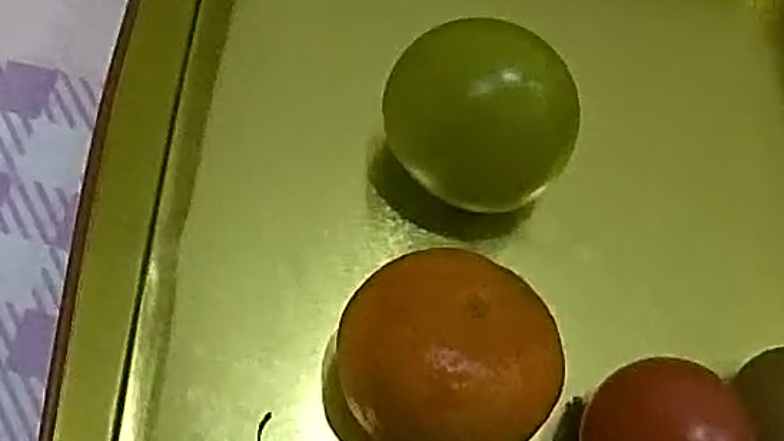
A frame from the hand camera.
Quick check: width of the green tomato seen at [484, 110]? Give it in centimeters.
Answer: Close to 3.5 cm.
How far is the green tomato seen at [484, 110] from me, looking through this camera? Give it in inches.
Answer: Looks like 5.8 in.
